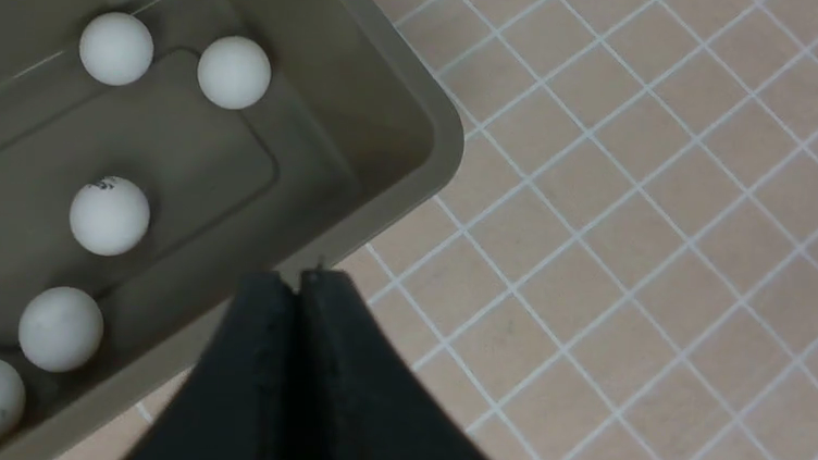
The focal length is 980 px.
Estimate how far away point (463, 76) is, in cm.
56.9
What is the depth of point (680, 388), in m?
0.507
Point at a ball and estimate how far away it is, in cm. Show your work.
Position in the image: (118, 42)
Opposite edges: (90, 22), (141, 74)
Span in pixels = sqrt((141 - 90)^2 + (74 - 22)^2) = 73 px
True span ≈ 3.9 cm
Depth = focal length * true span / span in pixels = 980 * 3.9 / 73 = 52.4 cm
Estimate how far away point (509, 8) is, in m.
0.588
